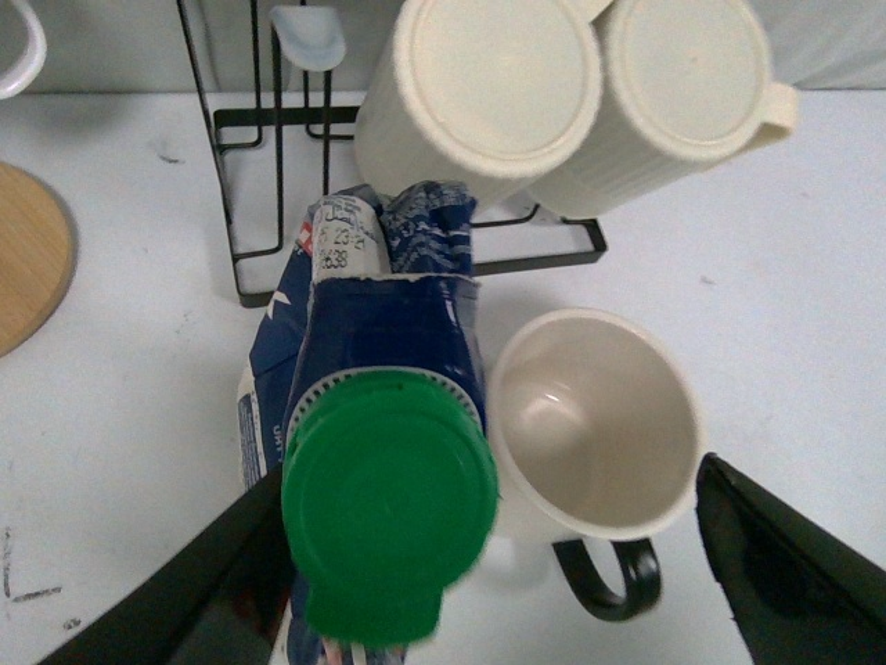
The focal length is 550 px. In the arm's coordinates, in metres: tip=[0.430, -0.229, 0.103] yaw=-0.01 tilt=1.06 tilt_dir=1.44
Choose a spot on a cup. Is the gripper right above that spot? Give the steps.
Cup: at (595, 423)
Going straight down, the gripper lands at: (367, 576)
Offset right in the picture ≈ 0.113 m
Offset up in the picture ≈ 0.078 m
Picture right, in the arm's axes = (cos(yaw), sin(yaw)) = (cos(-0.01), sin(-0.01)) = (1.000, -0.010)
Picture up, in the arm's axes = (-sin(yaw), cos(yaw)) = (0.010, 1.000)
Move = offset right × picture right + offset up × picture up = 0.113 × (1.000, -0.010) + 0.078 × (0.010, 1.000) = (0.114, 0.077) m
Goal = tip + move = (0.430, -0.229) + (0.114, 0.077) = (0.544, -0.152) m
Length of the move = √(0.114² + 0.077²) = 0.138 m
Lined up (within 0.02 m)? 0.138 ≥ 0.02, so no
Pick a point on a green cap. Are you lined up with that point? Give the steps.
Green cap: at (388, 520)
Going straight down, the gripper lands at: (367, 576)
Offset right in the picture ≈ -0.021 m (measured in the arm's xy plane; from this camera angle, the point appears right of the landing spot)
Offset up in the picture ≈ -0.017 m (measured in the arm's xy plane; from this camera angle, the point appears above the landing spot)
Picture right, in the arm's axes = (cos(yaw), sin(yaw)) = (cos(-0.01), sin(-0.01)) = (1.000, -0.010)
Picture up, in the arm's axes = (-sin(yaw), cos(yaw)) = (0.010, 1.000)
Move = offset right × picture right + offset up × picture up = -0.021 × (1.000, -0.010) + (-0.017) × (0.010, 1.000) = (-0.021, -0.017) m
Goal = tip + move = (0.430, -0.229) + (-0.021, -0.017) = (0.409, -0.246) m
Length of the move = √((-0.021)² + (-0.017)²) = 0.027 m
Lined up (within 0.02 m)? 0.027 ≥ 0.02, so no
